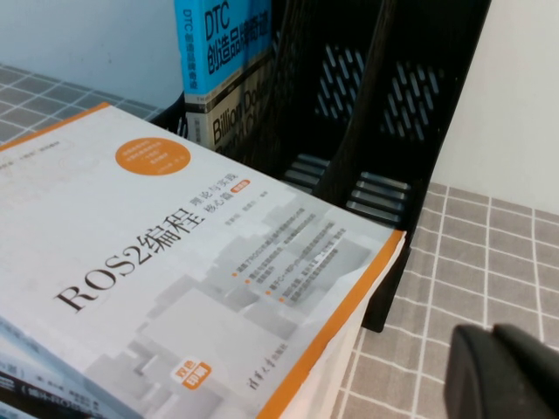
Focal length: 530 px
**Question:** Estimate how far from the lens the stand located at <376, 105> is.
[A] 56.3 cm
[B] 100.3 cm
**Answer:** A

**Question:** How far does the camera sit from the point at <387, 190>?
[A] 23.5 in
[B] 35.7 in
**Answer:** A

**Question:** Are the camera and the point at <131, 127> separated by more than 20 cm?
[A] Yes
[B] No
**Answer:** A

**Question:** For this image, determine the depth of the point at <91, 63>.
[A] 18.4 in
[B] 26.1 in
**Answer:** B

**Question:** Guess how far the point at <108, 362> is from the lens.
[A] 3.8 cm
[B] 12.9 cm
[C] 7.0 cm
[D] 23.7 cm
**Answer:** D

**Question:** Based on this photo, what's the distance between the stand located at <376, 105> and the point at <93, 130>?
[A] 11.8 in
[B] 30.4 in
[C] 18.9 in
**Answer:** A

